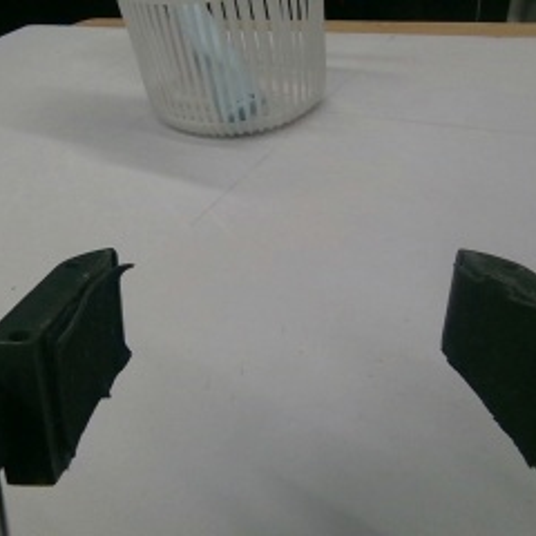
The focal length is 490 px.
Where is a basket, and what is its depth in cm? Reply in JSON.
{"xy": [231, 52], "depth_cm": 27.3}
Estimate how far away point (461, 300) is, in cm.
9.5
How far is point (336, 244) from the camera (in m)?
0.215
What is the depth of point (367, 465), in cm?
14.1
